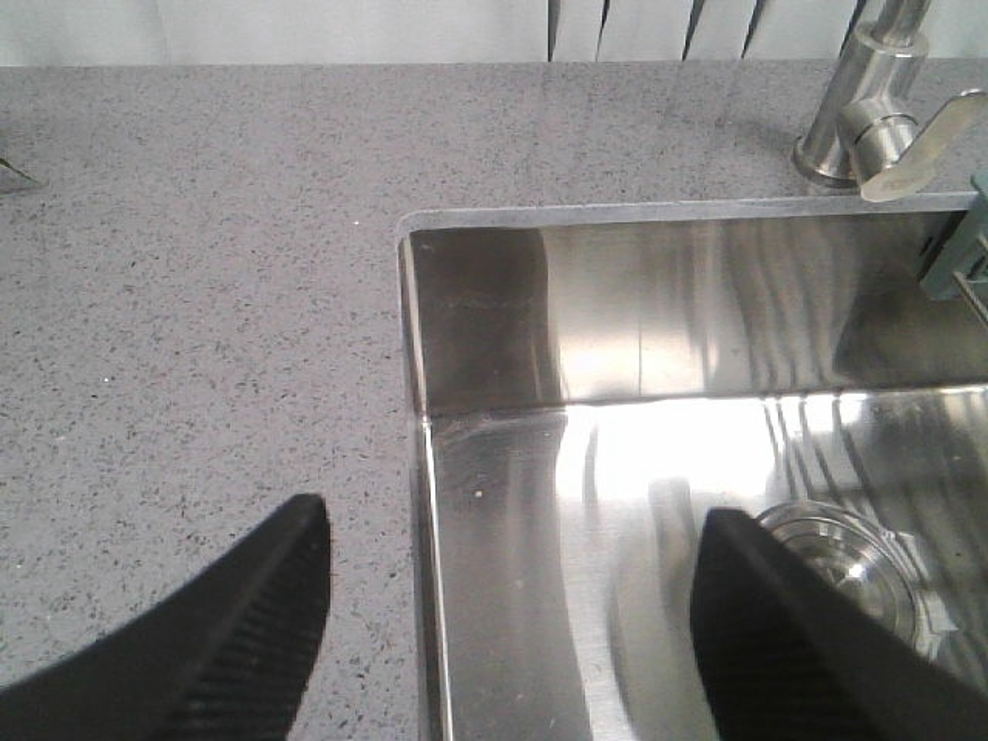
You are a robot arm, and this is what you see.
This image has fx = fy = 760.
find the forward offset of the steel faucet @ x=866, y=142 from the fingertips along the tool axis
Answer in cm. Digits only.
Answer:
34.2
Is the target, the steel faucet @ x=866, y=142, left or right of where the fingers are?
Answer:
right
